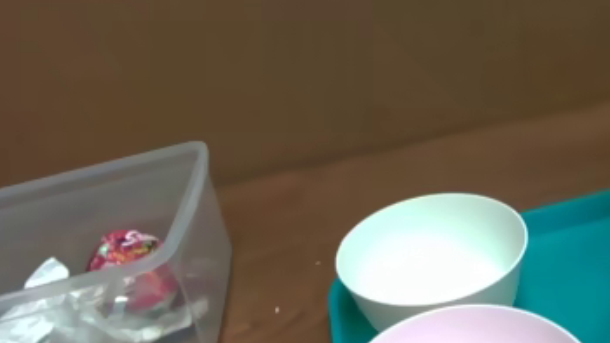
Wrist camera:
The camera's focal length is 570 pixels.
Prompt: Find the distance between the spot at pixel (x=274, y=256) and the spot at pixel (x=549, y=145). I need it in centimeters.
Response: 28 centimetres or so.

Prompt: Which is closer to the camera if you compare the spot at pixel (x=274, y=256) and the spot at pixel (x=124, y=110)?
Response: The spot at pixel (x=274, y=256).

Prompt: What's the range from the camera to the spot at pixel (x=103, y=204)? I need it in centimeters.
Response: The spot at pixel (x=103, y=204) sits about 49 centimetres away.

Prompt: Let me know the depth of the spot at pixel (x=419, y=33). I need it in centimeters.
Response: It's roughly 57 centimetres from the lens.

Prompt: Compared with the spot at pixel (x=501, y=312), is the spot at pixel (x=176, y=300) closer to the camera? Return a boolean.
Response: False

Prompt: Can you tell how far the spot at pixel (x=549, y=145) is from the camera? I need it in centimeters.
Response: It's 53 centimetres away.

